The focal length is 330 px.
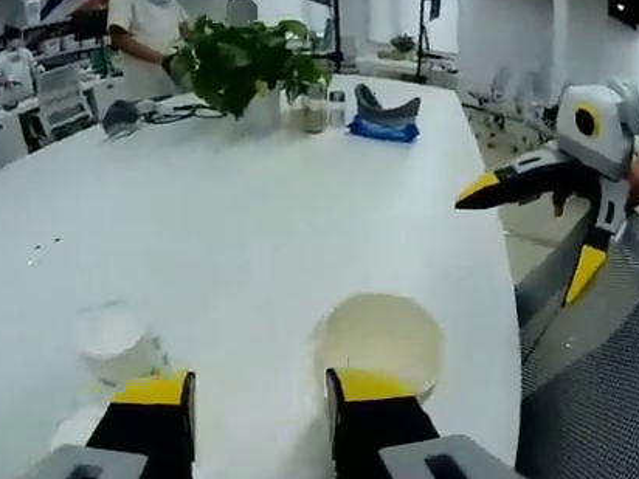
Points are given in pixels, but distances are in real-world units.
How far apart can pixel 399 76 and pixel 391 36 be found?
205.6 cm

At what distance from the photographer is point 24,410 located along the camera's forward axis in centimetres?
17.1

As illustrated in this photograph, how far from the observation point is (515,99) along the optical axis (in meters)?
3.744

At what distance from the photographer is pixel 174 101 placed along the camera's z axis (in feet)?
3.716

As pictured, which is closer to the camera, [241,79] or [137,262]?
[137,262]

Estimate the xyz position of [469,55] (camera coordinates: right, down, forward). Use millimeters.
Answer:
(2568, -2844, 4296)

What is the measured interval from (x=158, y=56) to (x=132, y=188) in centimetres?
105.5

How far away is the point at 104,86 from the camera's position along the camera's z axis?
2.319m

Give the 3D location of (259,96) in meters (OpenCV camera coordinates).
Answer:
(-0.137, -0.348, 0.738)

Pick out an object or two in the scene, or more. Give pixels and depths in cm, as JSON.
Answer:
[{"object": "table", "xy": [221, 219], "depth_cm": 44.7}]

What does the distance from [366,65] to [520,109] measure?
2122mm

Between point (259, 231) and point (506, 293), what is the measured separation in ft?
1.079

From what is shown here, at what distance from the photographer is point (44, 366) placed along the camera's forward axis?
21.5 cm

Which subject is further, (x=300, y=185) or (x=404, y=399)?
(x=300, y=185)

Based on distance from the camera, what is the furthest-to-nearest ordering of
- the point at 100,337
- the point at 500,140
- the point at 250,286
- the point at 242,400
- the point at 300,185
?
the point at 500,140, the point at 300,185, the point at 250,286, the point at 242,400, the point at 100,337

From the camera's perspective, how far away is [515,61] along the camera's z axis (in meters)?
3.984

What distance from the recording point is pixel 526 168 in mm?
262

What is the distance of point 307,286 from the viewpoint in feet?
1.156
